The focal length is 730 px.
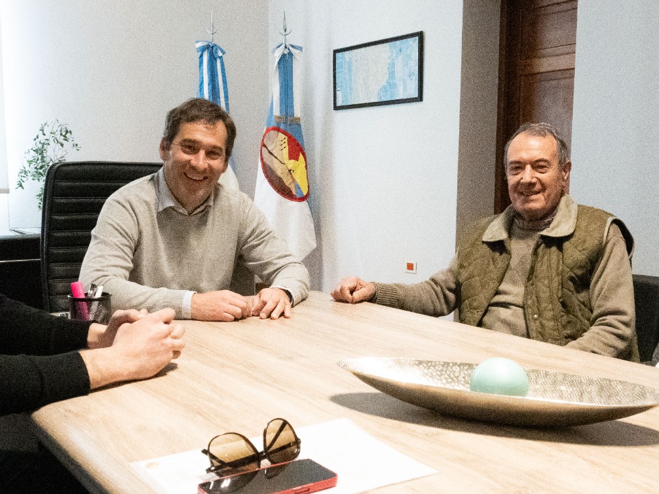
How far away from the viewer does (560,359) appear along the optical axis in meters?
1.45

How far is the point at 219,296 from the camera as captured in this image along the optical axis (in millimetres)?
1883

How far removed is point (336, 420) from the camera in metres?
1.10

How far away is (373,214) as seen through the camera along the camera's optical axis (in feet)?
14.9

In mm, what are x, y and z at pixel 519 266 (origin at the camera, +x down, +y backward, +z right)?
(59, -2177, 572)

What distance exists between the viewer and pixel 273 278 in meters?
2.33

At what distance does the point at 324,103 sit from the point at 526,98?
1551mm

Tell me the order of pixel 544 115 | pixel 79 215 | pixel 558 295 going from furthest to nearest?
pixel 544 115 > pixel 79 215 > pixel 558 295

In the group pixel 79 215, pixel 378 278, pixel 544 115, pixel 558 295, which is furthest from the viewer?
pixel 378 278

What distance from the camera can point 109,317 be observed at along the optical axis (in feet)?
6.00

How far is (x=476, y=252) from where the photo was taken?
227cm

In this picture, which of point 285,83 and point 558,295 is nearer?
point 558,295

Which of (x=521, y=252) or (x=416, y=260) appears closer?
(x=521, y=252)

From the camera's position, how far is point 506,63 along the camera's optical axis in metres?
3.91

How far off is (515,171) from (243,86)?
3.42 metres

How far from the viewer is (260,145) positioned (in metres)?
5.18

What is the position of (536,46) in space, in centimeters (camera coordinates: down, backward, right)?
(-104, -373, 108)

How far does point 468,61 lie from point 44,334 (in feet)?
9.31

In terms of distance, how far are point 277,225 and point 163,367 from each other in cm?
346

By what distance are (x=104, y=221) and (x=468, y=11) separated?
2420 millimetres

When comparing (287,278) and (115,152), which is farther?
(115,152)

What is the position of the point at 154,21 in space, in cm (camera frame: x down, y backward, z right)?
(-150, -491, -116)

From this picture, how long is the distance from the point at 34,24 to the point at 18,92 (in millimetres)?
429
